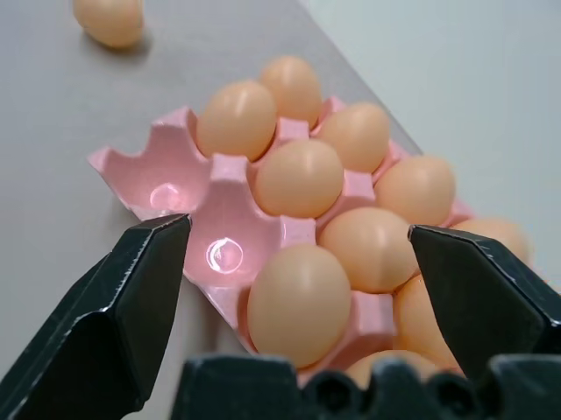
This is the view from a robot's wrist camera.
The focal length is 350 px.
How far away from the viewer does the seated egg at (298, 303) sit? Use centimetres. 11.8 centimetres
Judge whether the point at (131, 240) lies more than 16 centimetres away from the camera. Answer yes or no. No
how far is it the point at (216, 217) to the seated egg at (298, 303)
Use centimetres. 6.3 centimetres
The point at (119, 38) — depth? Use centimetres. 21.6 centimetres
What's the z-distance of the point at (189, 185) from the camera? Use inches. 6.6 inches
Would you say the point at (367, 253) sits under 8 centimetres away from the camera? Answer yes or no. No
